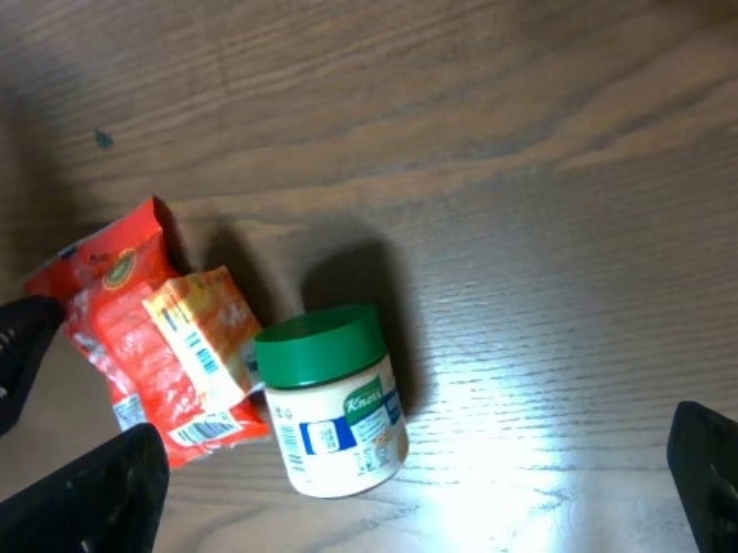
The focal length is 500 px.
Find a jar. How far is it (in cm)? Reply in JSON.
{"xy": [322, 352], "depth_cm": 23.1}
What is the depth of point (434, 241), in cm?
26.8
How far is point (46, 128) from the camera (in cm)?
32.5
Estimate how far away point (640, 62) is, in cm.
22.4
